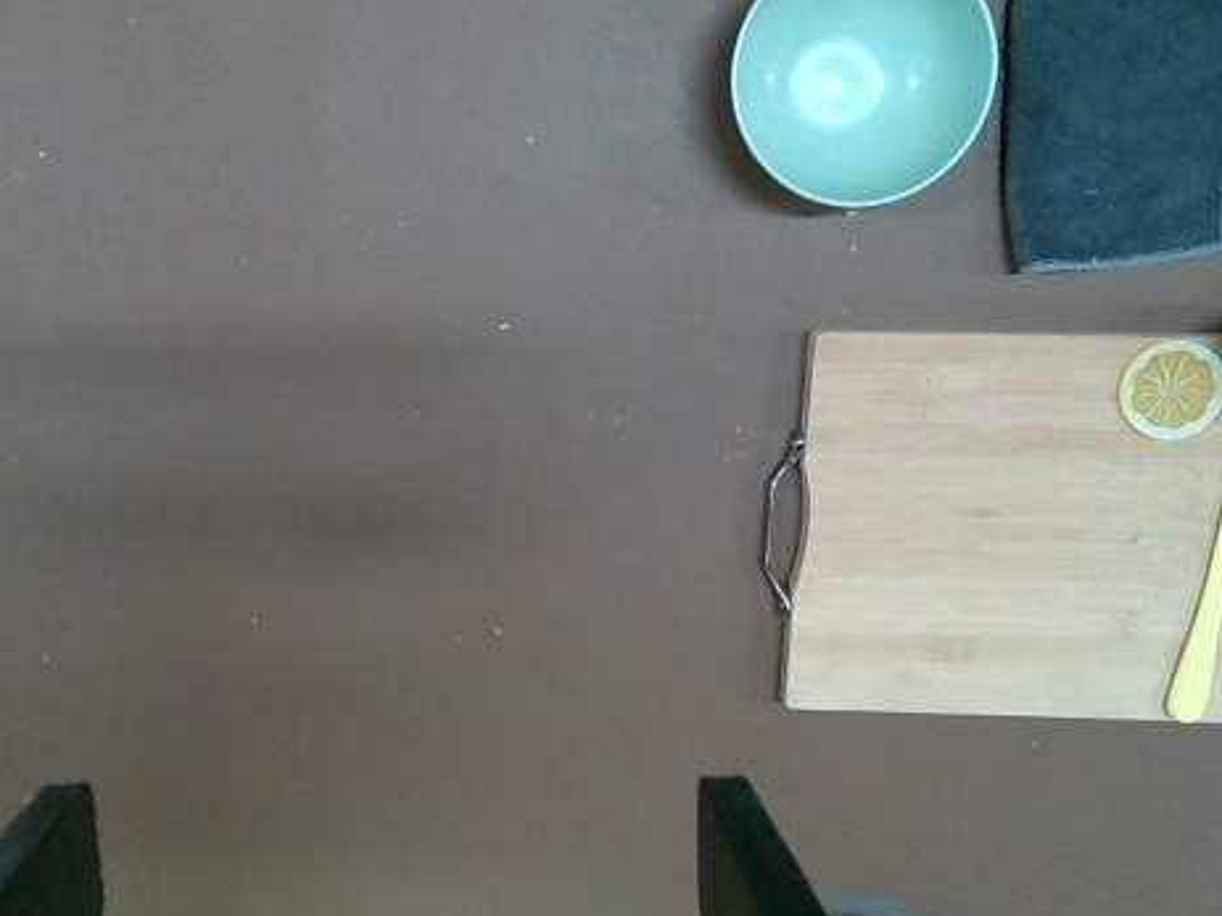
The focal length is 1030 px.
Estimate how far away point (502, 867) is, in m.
0.69
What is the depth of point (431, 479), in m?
0.63
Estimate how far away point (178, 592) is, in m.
0.66
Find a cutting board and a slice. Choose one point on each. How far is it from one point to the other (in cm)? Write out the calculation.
Cutting board: pixel (1004, 563), depth ≈ 61.2 cm
Slice: pixel (1175, 386), depth ≈ 58.2 cm
Gap in the image plane ≈ 13.5 cm
Depth gap = 61.2 - 58.2 = 3.0 cm
Straight-line distance = √(gap in the image plane² + depth gap²) = √(13.5² + 3.0²) = 13.8 cm
